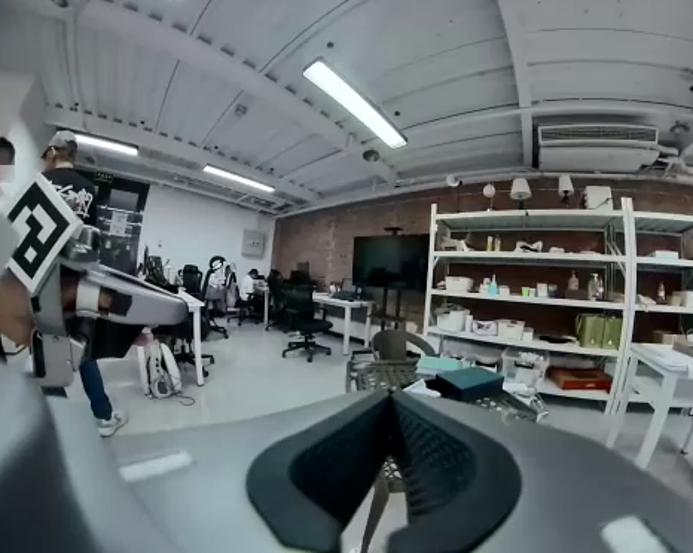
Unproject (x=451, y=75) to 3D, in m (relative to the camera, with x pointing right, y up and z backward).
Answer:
(0.804, 1.747, -1.398)

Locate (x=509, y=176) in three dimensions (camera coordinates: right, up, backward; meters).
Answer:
(1.946, 1.273, -2.170)

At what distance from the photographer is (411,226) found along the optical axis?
126.06 inches

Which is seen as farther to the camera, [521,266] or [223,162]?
[223,162]

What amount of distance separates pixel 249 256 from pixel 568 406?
21.135ft

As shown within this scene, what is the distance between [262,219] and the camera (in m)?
5.80

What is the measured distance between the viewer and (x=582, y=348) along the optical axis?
121.8 cm

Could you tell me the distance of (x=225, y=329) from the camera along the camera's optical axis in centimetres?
354.8

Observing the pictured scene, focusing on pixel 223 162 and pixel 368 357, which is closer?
pixel 368 357

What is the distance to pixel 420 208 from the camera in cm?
312.0

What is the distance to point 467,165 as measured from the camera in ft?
9.00

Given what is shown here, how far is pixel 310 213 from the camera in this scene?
490.5cm

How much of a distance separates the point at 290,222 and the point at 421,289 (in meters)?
3.91

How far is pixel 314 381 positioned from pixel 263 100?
3.02 metres

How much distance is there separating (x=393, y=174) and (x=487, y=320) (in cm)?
256.2

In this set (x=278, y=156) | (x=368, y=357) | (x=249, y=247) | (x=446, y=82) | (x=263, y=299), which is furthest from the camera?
(x=249, y=247)

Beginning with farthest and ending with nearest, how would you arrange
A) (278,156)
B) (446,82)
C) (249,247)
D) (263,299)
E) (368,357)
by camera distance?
(249,247) > (263,299) > (278,156) > (368,357) > (446,82)

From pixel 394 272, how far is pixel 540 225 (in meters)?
1.84

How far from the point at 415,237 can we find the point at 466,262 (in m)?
0.73

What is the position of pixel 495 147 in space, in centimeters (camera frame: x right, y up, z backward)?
(179.5, 165.1, -218.7)

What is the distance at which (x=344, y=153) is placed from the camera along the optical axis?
2.69m

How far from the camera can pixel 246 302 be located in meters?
4.51

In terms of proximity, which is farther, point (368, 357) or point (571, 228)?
point (368, 357)
